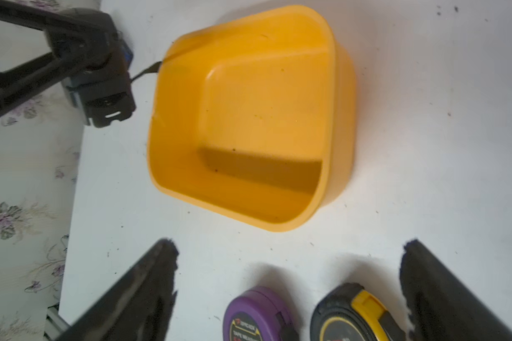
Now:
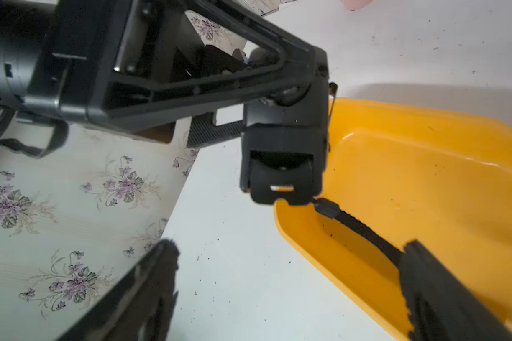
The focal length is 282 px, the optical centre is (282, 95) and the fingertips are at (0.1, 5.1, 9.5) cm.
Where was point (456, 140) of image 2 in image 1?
[286, 39]
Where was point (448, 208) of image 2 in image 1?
[297, 103]
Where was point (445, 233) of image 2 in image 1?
[301, 125]
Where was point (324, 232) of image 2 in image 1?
[209, 171]
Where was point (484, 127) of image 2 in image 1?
[295, 16]
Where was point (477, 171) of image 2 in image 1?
[310, 61]
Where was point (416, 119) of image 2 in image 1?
[252, 32]
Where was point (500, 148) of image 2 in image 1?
[313, 31]
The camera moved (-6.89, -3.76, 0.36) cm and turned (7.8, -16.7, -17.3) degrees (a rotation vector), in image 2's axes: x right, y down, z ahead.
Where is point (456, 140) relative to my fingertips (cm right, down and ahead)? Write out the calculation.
Match in image 1: (286, 39)
Lens distortion: small
Corrected for the turn = (286, 39) rotated by (-7.8, 16.7, 17.3) degrees = (381, 92)
Parallax in x = 381 − 456 = -75 px
Pixels from centre = 381 − 282 = 99 px
Depth = (focal length × move right − pixels from centre × move ahead) / parallax = (282 × (-6.89) − 99 × 0.36) / (-75) = (-1942.98 − 35.64) / (-75) = -1978.62 / (-75) = 26.4 cm
Right of the camera ≈ 16.4 cm
Down from the camera ≈ 3.9 cm
From the fingertips = (right, down, depth) − fingertips = (16.4, 3.9, 26.4) − (0.1, 5.1, 9.5) = (16.3, -1.2, 16.9) cm
Between the fingers? no
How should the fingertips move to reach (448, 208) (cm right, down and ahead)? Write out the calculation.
Match in image 1: (297, 103)
Lens distortion: small
Corrected for the turn = (297, 103) rotated by (-7.8, 16.7, 17.3) degrees = (373, 161)
Parallax in x = 373 − 448 = -75 px
Pixels from centre = 373 − 282 = 91 px
Depth = (focal length × move right − pixels from centre × move ahead) / parallax = (282 × (-6.89) − 91 × 0.36) / (-75) = (-1942.98 − 32.76) / (-75) = -1975.74 / (-75) = 26.3 cm
Right of the camera ≈ 15.5 cm
Down from the camera ≈ 9.9 cm
From the fingertips = (right, down, depth) − fingertips = (15.5, 9.9, 26.3) − (0.1, 5.1, 9.5) = (15.4, 4.8, 16.8) cm
Between the fingers? no
